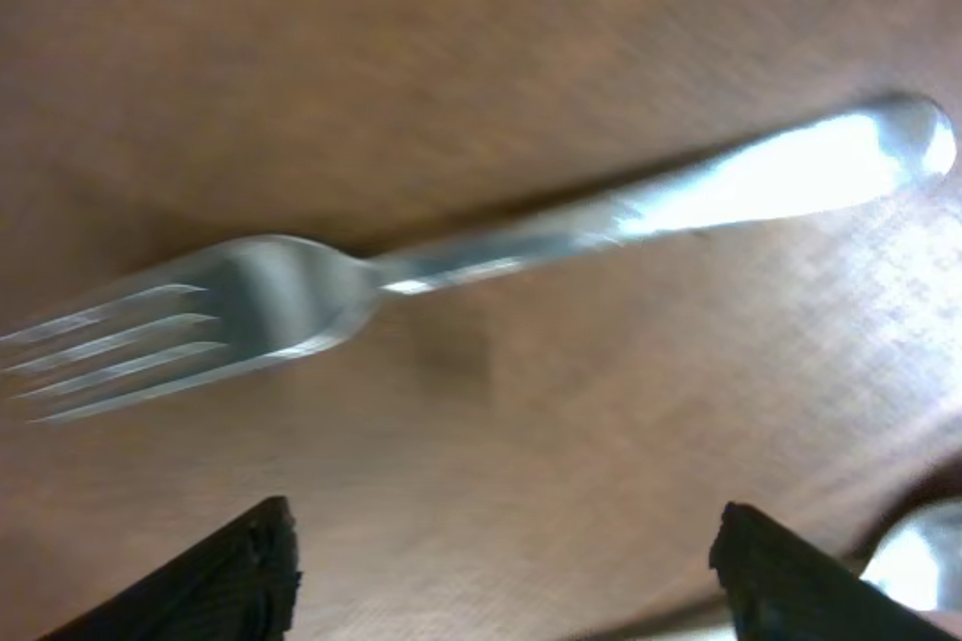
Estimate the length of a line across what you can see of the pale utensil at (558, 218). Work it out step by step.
Actual size ≈ 21.4 cm
Edges: (8, 369), (943, 113)
Apparent size = sqrt((943 - 8)^2 + (369 - 113)^2) = 969 px
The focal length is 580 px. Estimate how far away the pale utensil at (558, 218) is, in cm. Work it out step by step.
Distance from the camera = focal length * actual size / apparent size = 580 * 21.4 / 969 = 12.8 cm
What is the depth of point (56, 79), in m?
0.112
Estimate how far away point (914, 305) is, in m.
0.135
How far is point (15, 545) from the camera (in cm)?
14.7
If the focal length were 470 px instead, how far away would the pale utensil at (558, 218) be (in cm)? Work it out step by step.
Distance from the camera = focal length * actual size / apparent size = 470 * 21.4 / 969 = 10.4 cm
